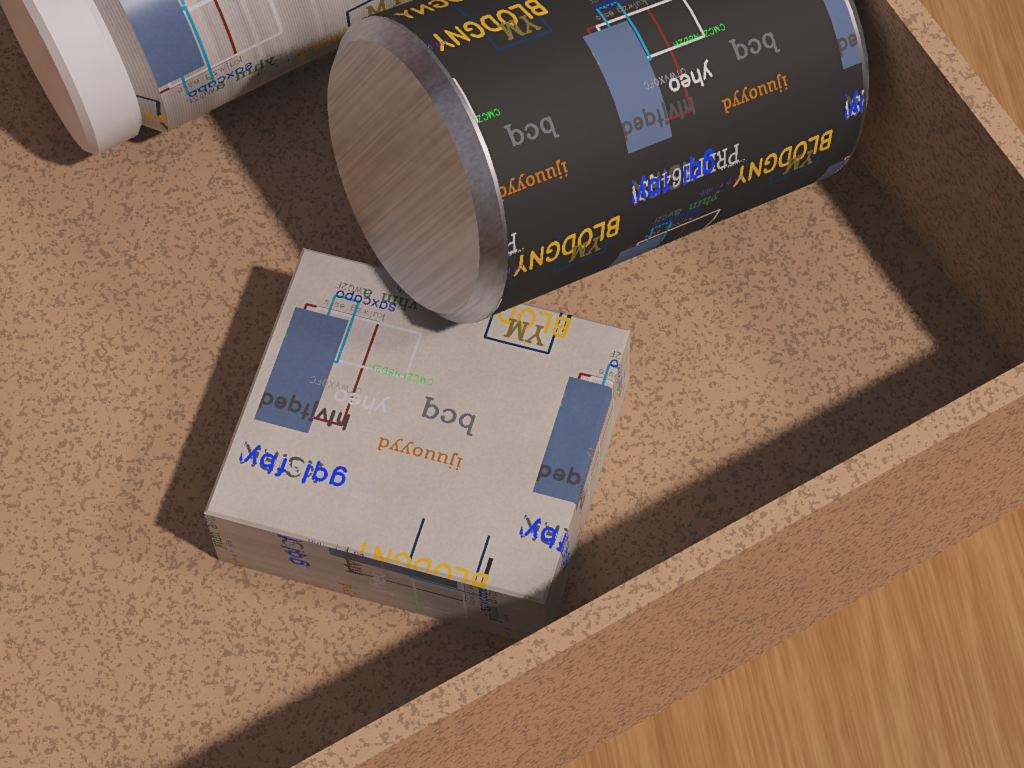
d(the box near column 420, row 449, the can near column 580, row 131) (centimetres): 8.6
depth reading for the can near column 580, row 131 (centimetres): 60.7
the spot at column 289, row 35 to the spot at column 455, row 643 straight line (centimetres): 15.6
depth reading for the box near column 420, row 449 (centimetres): 63.9
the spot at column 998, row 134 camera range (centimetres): 62.2
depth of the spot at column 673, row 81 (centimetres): 61.8
